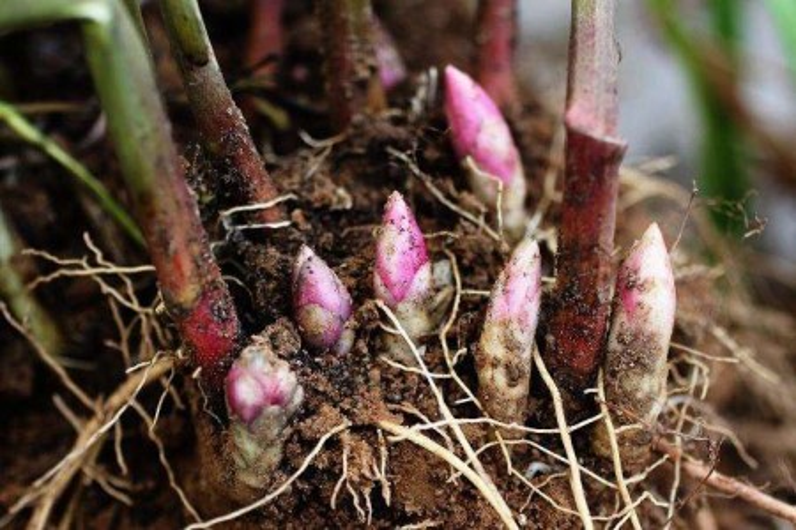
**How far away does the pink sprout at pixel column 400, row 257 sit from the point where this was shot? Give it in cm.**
42.6 centimetres.

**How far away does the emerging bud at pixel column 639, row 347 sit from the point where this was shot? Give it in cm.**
42.1 centimetres.

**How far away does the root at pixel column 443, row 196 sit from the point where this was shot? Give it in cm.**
48.2 centimetres.

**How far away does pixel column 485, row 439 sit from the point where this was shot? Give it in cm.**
43.5 centimetres.

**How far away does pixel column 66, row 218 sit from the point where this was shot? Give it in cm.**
52.0 centimetres.

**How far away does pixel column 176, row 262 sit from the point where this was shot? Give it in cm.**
38.4 centimetres.

